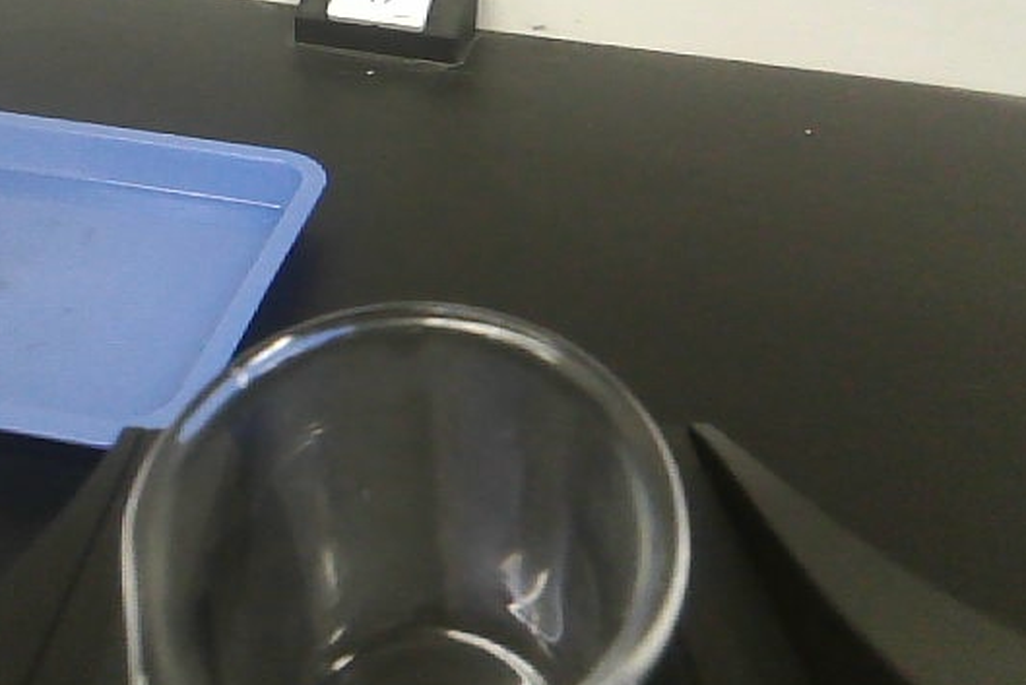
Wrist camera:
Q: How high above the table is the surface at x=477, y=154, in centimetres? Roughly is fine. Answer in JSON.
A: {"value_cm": 0}
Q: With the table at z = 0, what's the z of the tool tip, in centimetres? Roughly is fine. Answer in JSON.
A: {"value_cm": 23}
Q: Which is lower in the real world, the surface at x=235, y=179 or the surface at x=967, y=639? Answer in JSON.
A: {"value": "surface at x=235, y=179"}
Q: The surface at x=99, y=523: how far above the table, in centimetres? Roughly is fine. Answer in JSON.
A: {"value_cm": 25}
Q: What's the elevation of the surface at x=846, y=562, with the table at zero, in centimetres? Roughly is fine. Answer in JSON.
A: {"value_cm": 25}
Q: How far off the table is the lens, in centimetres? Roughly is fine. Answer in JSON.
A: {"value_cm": 32}
